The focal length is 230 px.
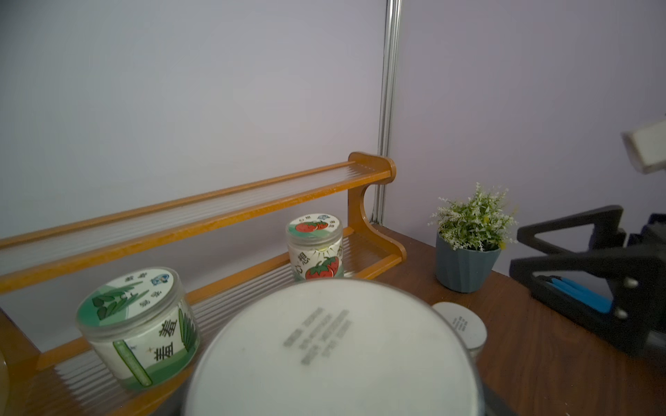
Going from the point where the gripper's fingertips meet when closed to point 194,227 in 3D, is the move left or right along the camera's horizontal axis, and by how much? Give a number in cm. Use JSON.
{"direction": "left", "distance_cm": 13.3}

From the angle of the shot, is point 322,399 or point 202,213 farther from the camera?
point 202,213

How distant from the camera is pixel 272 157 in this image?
0.54 metres

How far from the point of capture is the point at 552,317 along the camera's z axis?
48.5 cm

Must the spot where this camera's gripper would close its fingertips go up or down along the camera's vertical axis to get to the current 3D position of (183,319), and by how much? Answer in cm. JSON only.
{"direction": "down", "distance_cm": 3.8}

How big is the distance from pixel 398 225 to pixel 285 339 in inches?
32.32

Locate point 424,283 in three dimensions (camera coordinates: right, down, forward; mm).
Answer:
(225, 132, 580)

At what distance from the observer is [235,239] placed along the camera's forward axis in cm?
54.2

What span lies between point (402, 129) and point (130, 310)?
75.0 cm

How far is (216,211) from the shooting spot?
0.26 metres

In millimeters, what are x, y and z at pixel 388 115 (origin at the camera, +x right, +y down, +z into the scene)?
(176, -325, 738)

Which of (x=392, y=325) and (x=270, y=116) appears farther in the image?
(x=270, y=116)

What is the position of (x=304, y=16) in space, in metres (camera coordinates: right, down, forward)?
(-0.060, -0.408, 0.486)

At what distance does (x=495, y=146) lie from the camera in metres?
0.57

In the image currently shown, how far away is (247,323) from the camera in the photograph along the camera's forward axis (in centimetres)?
8.5

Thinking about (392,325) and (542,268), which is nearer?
(392,325)

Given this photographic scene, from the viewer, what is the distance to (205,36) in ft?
1.27

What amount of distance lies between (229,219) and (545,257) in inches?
11.10

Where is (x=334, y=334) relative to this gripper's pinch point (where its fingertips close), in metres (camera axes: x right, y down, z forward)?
(0.000, -0.016, -0.016)

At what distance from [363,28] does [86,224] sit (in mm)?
680

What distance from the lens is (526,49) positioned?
0.48 meters

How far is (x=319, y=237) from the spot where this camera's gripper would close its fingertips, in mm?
219

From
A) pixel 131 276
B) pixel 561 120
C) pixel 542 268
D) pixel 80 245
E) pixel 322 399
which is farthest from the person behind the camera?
pixel 561 120

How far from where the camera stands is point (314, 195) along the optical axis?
0.977 ft

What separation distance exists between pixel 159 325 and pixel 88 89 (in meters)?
0.33

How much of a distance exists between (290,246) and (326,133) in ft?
1.28

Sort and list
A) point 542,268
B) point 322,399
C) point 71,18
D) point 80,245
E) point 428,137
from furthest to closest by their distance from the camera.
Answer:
point 428,137, point 71,18, point 80,245, point 542,268, point 322,399
